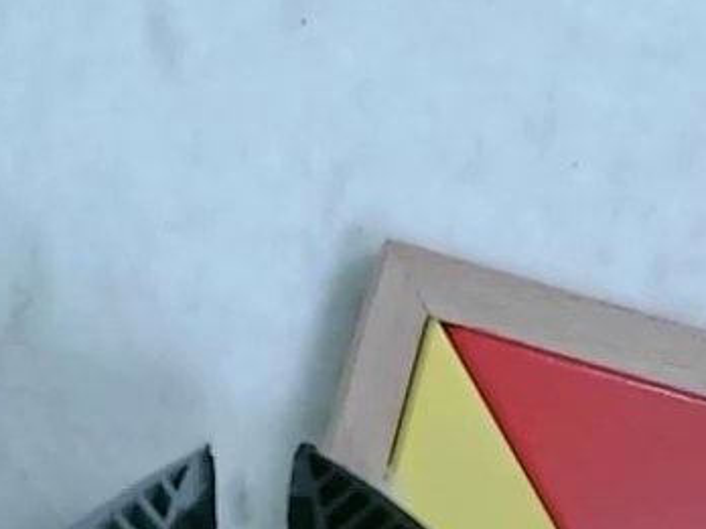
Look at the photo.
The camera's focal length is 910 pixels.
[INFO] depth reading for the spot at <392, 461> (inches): 5.4
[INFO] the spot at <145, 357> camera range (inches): 5.6
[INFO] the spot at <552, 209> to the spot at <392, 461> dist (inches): 1.9
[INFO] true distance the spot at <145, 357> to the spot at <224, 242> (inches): 0.9
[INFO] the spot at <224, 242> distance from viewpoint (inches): 5.7
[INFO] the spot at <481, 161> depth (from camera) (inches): 6.0
